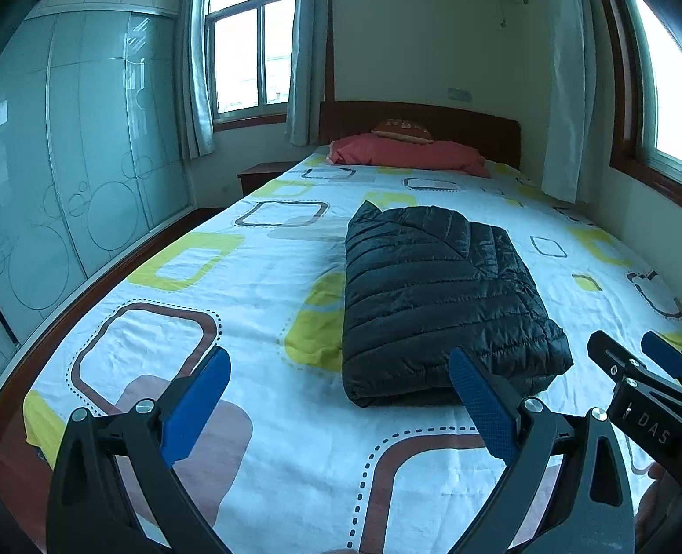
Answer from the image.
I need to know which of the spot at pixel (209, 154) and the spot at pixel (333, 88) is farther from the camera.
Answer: the spot at pixel (209, 154)
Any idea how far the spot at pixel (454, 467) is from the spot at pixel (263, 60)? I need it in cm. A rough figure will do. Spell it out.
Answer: two hundred forty-four centimetres
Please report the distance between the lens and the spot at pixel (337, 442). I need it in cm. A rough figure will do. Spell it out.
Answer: twenty-three centimetres
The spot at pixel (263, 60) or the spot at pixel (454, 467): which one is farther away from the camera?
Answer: the spot at pixel (263, 60)
